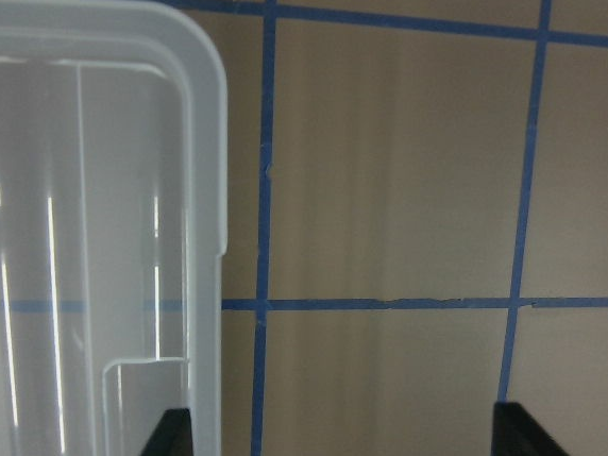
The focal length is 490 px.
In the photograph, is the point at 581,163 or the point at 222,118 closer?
the point at 222,118

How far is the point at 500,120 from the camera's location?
436mm

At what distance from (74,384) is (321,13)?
366 mm

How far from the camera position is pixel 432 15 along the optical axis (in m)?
0.411

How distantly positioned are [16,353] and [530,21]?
0.512m

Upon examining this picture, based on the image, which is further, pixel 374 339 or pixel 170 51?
pixel 374 339

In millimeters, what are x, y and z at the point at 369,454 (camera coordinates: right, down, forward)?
(63, 217, 469)

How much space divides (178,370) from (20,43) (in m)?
0.293

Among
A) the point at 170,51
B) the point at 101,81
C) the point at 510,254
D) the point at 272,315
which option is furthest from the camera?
the point at 510,254

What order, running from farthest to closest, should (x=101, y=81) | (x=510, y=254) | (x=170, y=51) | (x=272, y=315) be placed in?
(x=510, y=254) → (x=272, y=315) → (x=101, y=81) → (x=170, y=51)

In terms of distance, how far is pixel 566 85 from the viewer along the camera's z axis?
0.440m

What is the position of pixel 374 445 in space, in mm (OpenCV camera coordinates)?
(68, 209, 469)

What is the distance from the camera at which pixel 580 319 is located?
483 millimetres

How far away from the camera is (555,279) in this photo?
0.471 meters

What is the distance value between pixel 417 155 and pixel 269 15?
0.547 feet

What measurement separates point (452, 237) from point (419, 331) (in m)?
0.092

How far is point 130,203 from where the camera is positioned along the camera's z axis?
0.396 m

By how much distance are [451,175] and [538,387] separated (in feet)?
0.770

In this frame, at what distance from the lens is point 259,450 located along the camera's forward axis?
45.0cm

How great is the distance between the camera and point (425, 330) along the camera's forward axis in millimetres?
457

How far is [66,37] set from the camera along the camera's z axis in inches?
8.43

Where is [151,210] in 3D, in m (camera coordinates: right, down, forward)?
(-0.123, -0.014, 0.400)

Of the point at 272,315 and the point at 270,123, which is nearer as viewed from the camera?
the point at 270,123
